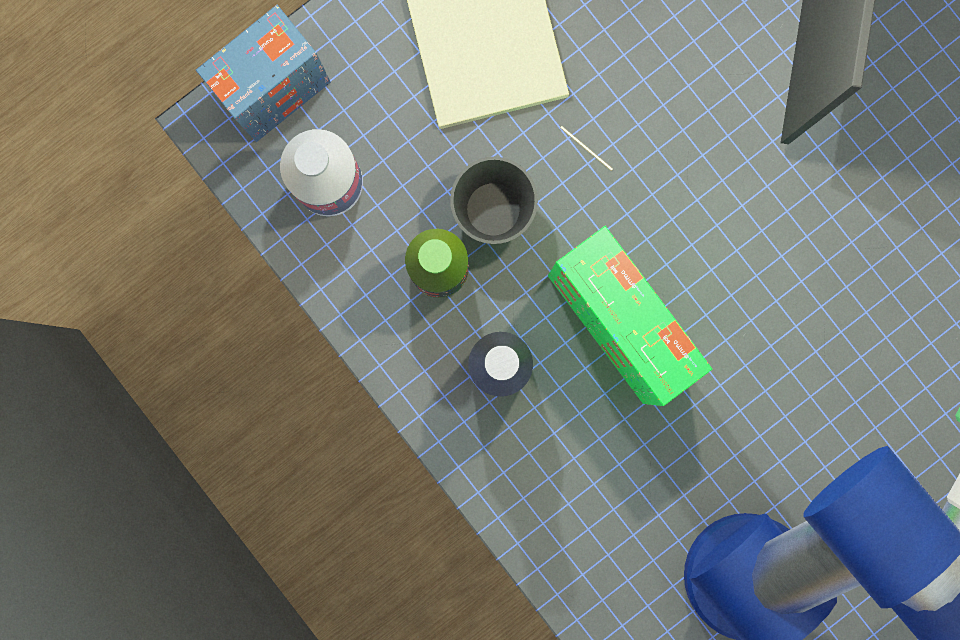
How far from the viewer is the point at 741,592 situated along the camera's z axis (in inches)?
68.07

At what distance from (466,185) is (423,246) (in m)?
0.15

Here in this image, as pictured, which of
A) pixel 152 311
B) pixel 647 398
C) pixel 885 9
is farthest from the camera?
pixel 152 311

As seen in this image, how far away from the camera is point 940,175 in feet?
6.24

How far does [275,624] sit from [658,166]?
3.130 ft

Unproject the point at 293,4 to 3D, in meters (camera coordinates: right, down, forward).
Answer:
(-0.273, -0.462, 2.781)

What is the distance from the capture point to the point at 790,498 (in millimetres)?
1891

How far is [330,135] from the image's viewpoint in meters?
1.76

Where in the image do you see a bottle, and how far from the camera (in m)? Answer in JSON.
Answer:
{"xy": [321, 172], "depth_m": 1.706}

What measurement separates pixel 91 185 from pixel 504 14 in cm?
107.0

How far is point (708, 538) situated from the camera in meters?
1.85

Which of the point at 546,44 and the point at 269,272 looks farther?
the point at 269,272

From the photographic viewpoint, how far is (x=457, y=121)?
1883mm

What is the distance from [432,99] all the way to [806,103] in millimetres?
393

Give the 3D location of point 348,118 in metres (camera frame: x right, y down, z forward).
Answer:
(-0.132, -0.202, 1.903)

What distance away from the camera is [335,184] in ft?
5.73

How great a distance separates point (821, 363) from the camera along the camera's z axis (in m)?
1.90

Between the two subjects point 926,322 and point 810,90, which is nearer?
point 810,90
